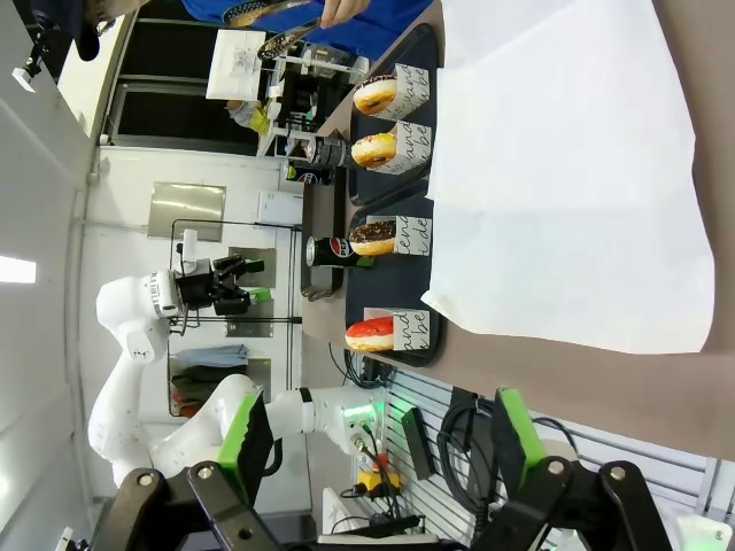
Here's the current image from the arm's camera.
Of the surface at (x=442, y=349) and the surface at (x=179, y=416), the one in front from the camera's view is the surface at (x=442, y=349).
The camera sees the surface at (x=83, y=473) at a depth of 11 ft.
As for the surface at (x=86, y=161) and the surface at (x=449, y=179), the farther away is the surface at (x=86, y=161).
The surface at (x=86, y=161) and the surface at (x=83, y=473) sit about 10 ft from each other.
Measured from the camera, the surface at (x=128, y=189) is 12 ft away.
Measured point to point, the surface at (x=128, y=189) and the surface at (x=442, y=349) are 14 ft apart.
